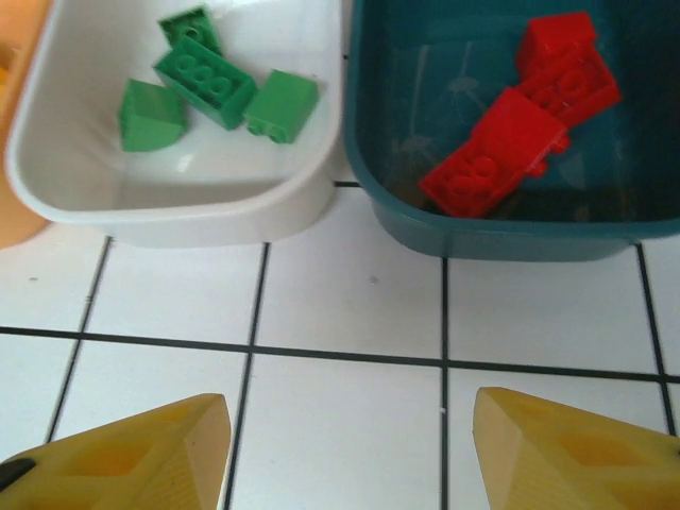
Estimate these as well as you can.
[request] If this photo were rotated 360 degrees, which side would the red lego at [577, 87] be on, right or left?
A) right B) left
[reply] A
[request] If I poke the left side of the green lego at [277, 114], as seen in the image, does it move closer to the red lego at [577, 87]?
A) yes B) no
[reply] A
